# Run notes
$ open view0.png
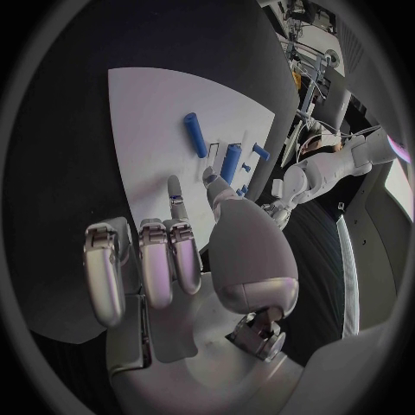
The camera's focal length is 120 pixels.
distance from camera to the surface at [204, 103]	12 cm
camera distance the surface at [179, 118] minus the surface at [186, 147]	-3 cm
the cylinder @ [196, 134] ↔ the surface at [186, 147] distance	2 cm
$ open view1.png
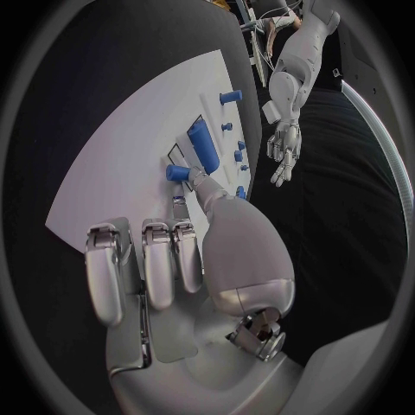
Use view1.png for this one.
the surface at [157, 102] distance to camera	11 cm
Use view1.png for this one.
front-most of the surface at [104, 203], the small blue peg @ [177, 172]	the surface at [104, 203]
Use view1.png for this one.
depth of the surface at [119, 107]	8 cm
